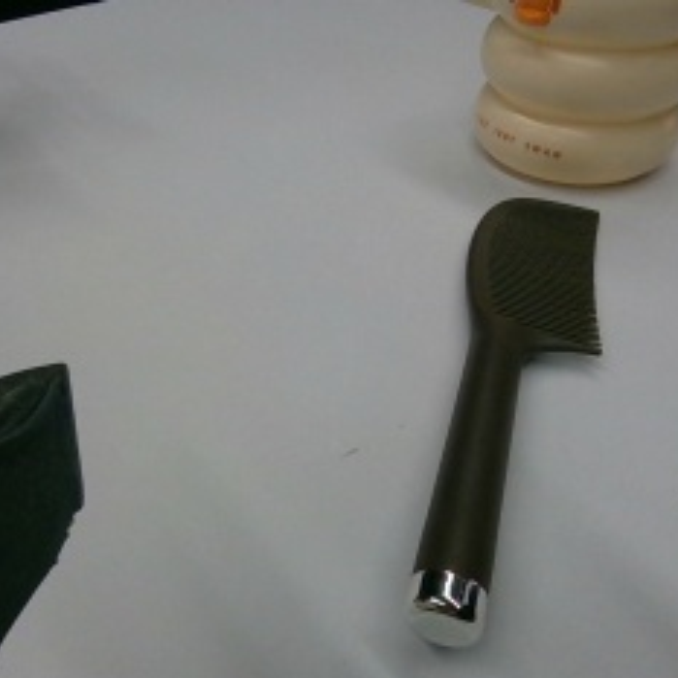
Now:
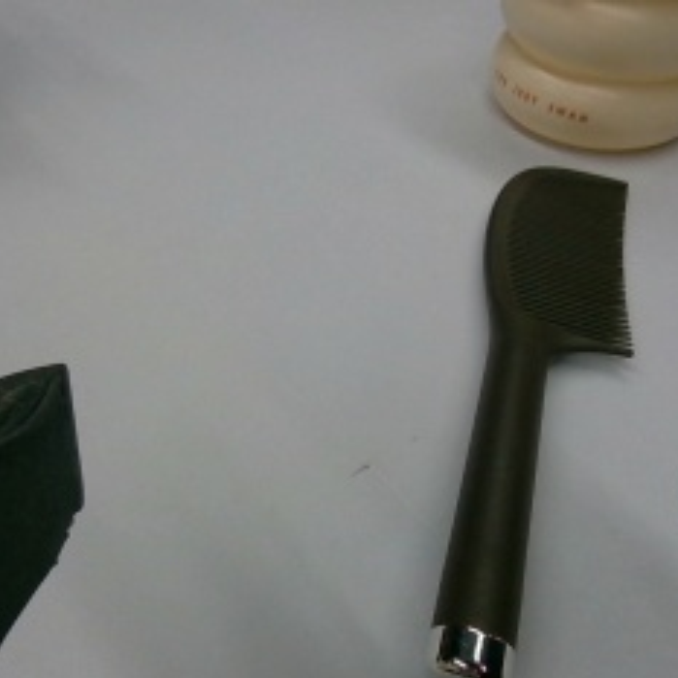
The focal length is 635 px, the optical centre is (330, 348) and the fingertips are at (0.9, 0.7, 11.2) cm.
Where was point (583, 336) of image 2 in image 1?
[556, 337]
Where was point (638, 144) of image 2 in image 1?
[608, 179]
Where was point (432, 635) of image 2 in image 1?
[412, 581]
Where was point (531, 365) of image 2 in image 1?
[506, 360]
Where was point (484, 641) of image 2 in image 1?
[460, 583]
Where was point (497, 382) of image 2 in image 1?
[474, 373]
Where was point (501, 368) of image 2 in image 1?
[480, 362]
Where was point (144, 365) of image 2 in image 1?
[147, 367]
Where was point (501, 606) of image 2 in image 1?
[476, 552]
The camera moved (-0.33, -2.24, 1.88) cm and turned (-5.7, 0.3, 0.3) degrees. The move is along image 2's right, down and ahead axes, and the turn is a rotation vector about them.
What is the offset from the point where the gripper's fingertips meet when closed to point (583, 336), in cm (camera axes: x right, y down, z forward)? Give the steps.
In image 1: (556, 337)
Lens distortion: small
With the camera's turn undone = (556, 337) rotated by (5.7, -0.3, -0.3) degrees = (554, 272)
Parallax in y = 272 - 336 = -64 px
Pixels from centre = 272 - 348 = -76 px
Depth = (focal length · move down - pixels from centre · move ahead) / parallax = (635 · (-2.24) - (-76) · 1.88) / (-64) = (-1422.4 - (-142.88)) / (-64) = -1279.52 / (-64) = 20.0 cm
Right of the camera = (x - centre x) · depth / focal length = (583 - 330) · 20.0 / 635 = 8.0 cm
Down from the camera = (y - centre y) · depth / focal length = (336 - 348) · 20.0 / 635 = -0.4 cm
From the fingertips = (right, down, depth) - fingertips = (8.0, -0.4, 20.0) - (0.9, 0.7, 11.2) = (7.1, -1.1, 8.8) cm
Between the fingers? no
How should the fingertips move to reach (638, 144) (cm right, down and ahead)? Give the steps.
In image 1: (608, 179)
Lens distortion: small
With the camera's turn undone = (608, 179) rotated by (5.7, -0.3, -0.3) degrees = (612, 108)
Parallax in y = 108 - 144 = -36 px
Pixels from centre = 108 - 348 = -240 px
Depth = (focal length · move down - pixels from centre · move ahead) / parallax = (635 · (-2.24) - (-240) · 1.88) / (-36) = (-1422.4 - (-451.2)) / (-36) = -971.2 / (-36) = 27.0 cm
Right of the camera ≈ 13.2 cm
Down from the camera ≈ -8.7 cm
From the fingertips = (right, down, depth) - fingertips = (13.2, -8.7, 27.0) - (0.9, 0.7, 11.2) = (12.3, -9.4, 15.8) cm
Between the fingers? no
